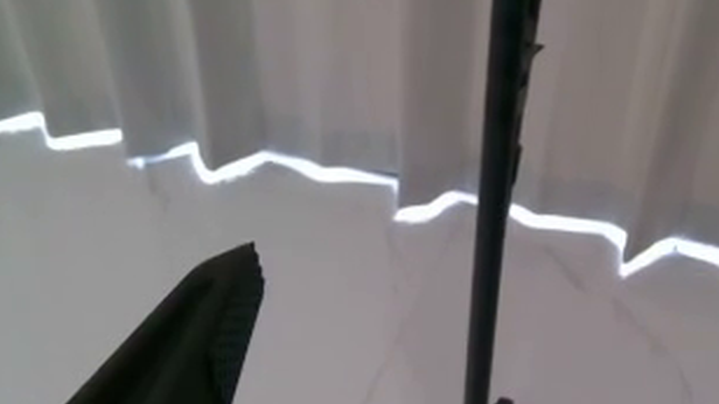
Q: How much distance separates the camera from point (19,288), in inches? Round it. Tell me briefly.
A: The estimated depth of point (19,288) from the camera is 50in.
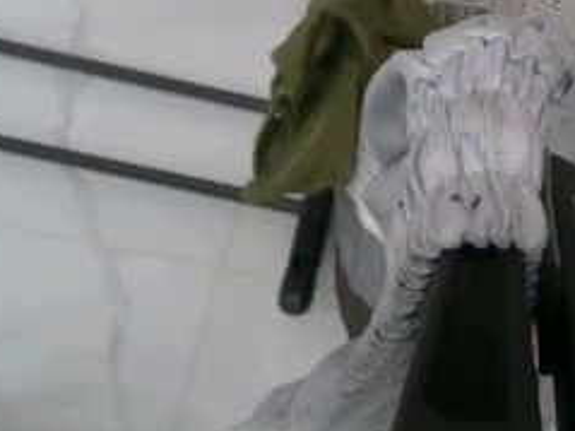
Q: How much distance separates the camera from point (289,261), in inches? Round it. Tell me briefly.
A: The estimated depth of point (289,261) from the camera is 39in.
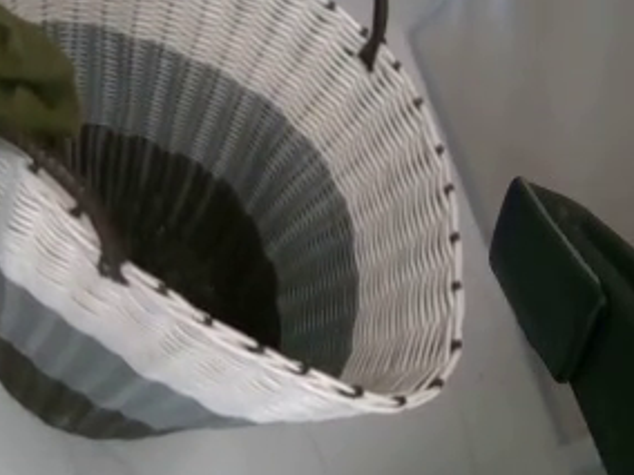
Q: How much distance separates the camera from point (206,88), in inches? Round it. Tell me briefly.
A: The estimated depth of point (206,88) from the camera is 30in.
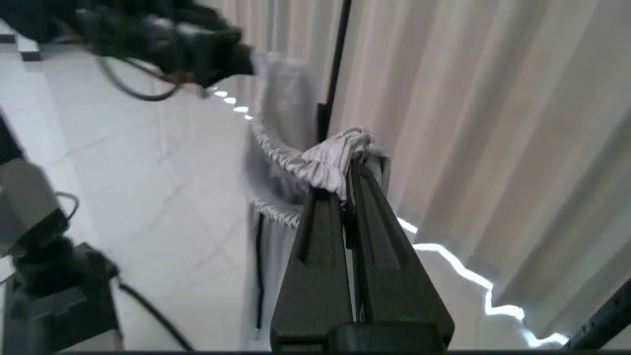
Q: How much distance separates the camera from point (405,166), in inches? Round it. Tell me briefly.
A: The estimated depth of point (405,166) from the camera is 63in.
